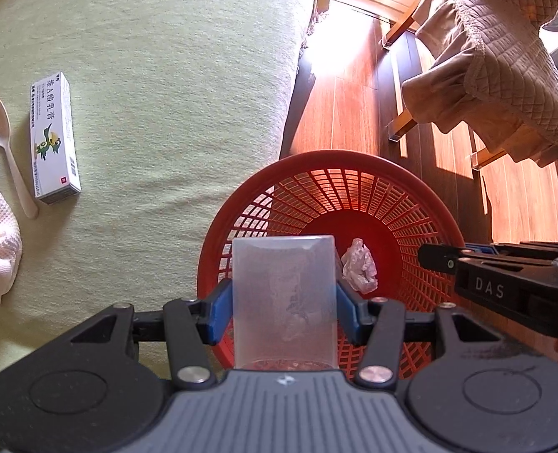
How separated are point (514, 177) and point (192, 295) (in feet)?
3.786

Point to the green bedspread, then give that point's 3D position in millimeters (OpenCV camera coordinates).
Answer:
(148, 71), at (-138, -159, 272)

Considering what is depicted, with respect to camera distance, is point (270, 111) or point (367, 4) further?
point (367, 4)

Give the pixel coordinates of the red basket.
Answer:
[331, 212]

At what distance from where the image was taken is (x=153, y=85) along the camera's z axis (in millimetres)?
271

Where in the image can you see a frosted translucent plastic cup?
[283, 291]

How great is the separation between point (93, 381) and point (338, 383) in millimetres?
54

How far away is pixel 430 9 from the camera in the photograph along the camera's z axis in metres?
0.484

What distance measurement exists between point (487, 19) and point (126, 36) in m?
0.636

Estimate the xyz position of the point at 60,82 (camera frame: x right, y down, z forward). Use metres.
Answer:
(-0.218, -0.139, 0.223)

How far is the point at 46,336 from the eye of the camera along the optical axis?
0.711 feet

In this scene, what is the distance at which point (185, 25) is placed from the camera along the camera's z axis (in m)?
0.290

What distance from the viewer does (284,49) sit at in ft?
1.065

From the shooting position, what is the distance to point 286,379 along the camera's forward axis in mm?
62

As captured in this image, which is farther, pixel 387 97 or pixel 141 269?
pixel 387 97

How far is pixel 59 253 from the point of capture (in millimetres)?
230

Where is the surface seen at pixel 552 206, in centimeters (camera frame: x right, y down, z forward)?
(113.9, -7.4, 91.3)

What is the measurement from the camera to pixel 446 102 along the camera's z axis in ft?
1.918

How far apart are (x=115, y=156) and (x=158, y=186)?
54 mm

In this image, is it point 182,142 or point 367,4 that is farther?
point 367,4
